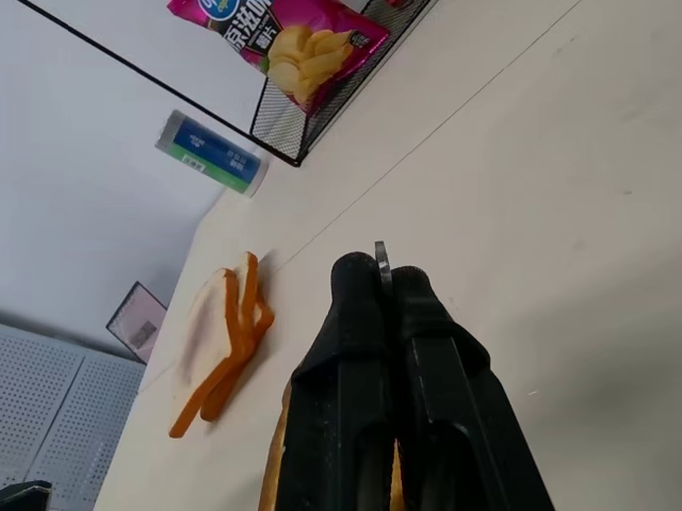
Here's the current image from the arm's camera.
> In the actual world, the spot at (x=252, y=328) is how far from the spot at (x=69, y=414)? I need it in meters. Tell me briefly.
1.396 metres
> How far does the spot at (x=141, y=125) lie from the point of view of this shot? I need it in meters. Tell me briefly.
Its depth is about 0.762 metres.
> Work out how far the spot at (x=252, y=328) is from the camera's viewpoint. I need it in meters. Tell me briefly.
Estimated at 0.340 metres.
